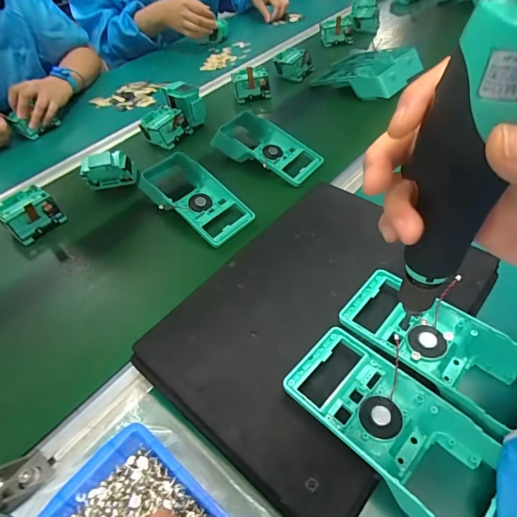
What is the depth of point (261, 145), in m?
0.609
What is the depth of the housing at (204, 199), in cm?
56.8
